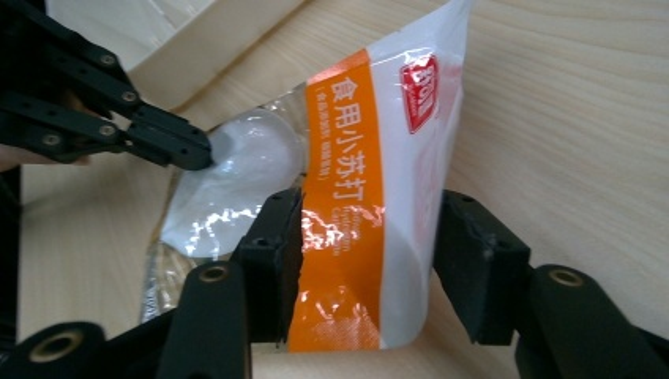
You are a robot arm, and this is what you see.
**For this image, is the spot at pixel column 474, row 46 less than 30 cm away from the camera? (Y/N)**
Y

**Tell me how far into the scene the spot at pixel column 44, row 256 sits, measured from the camera. Give it in centimetres. Leave out the unit.**
26.6

**Looking at this photo, is the spot at pixel column 234, row 237 farther from the camera than the spot at pixel column 376, row 322? (Y/N)**
Y

**From the camera, how far is the spot at pixel column 302, row 109 (centimetres)? Leave out the unit.**
18.3

**Please report the distance between the lens and the spot at pixel column 139, row 226. Give it in centimetres. Leave out the unit.**
23.6

**how far between the spot at pixel column 376, row 322 and the spot at pixel column 302, row 109
Give it in centimetres. Leave out the unit.**
11.5

